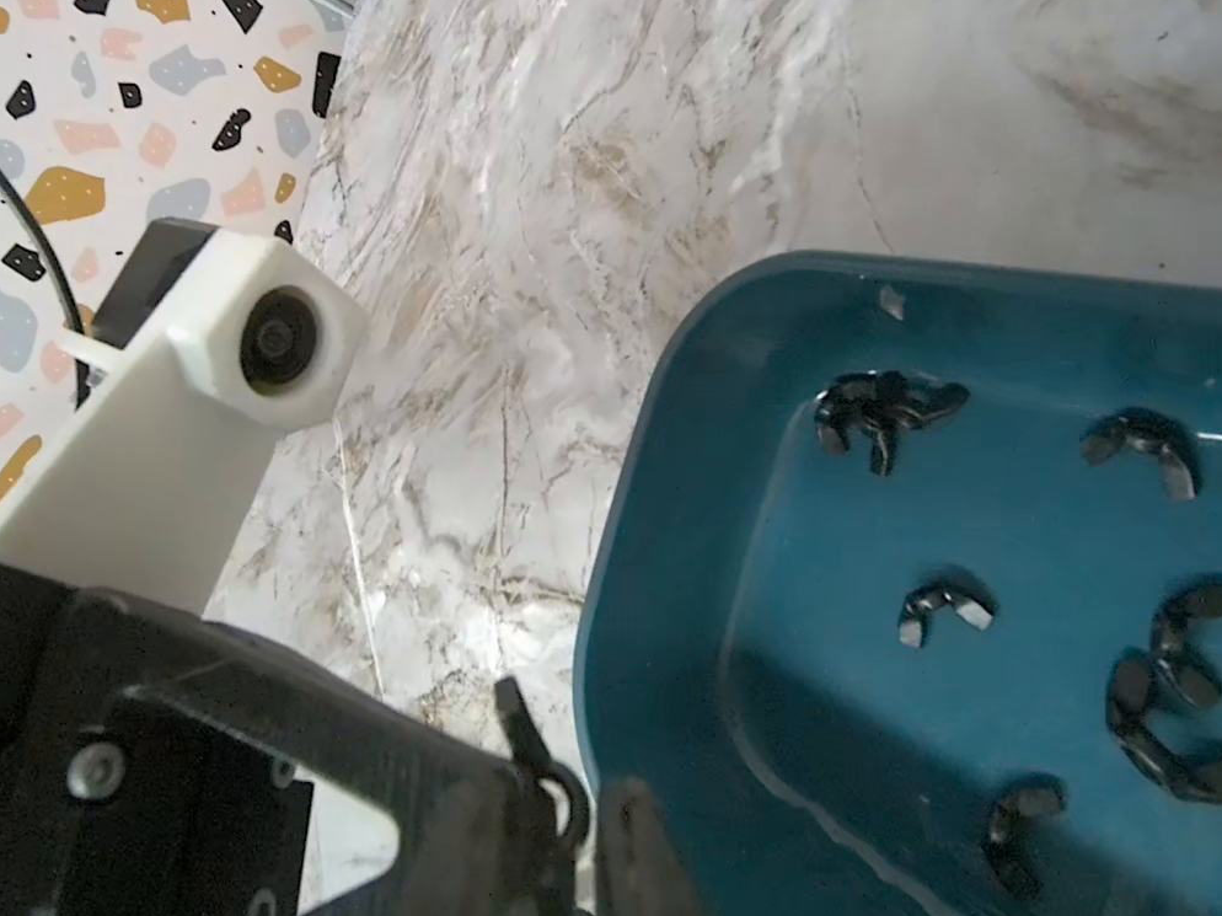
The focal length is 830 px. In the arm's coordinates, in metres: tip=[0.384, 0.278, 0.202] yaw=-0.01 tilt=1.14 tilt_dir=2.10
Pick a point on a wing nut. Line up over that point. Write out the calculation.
Wing nut: pixel (557, 898)
Where the gripper would land: (1098, 796)
Offset right in the image: about -0.002 m
Offset up in the image: about -0.007 m
Image right, in the arm's axes = (cos(yaw), sin(yaw)) = (cos(-0.01), sin(-0.01)) = (1.000, -0.010)
Image up, in the arm's axes = (-sin(yaw), cos(yaw)) = (0.010, 1.000)
Move = offset right * image right + offset up * image up = -0.002 * (1.000, -0.010) + (-0.007) * (0.010, 1.000) = (-0.002, -0.007) m
New position = tip + move = (0.384, 0.278) + (-0.002, -0.007) = (0.382, 0.271) m
Length of the move = sqrt((-0.002)^2 + (-0.007)^2) = 0.007 m
Lined up before the move (within 0.02 m)? 0.007 < 0.02, so yes
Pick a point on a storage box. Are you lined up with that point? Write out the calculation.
Storage box: pixel (615, 594)
Where the gripper would land: (1098, 796)
Offset right in the image: about -0.105 m
Offset up in the image: about 0.051 m
Image right, in the arm's axes = (cos(yaw), sin(yaw)) = (cos(-0.01), sin(-0.01)) = (1.000, -0.010)
Image up, in the arm's axes = (-sin(yaw), cos(yaw)) = (0.010, 1.000)
Move = offset right * image right + offset up * image up = -0.105 * (1.000, -0.010) + 0.051 * (0.010, 1.000) = (-0.104, 0.052) m
New position = tip + move = (0.384, 0.278) + (-0.104, 0.052) = (0.280, 0.330) m
Length of the move = sqrt((-0.104)^2 + 0.052^2) = 0.116 m
Lined up (within 0.02 m)? 0.116 >= 0.02, so no
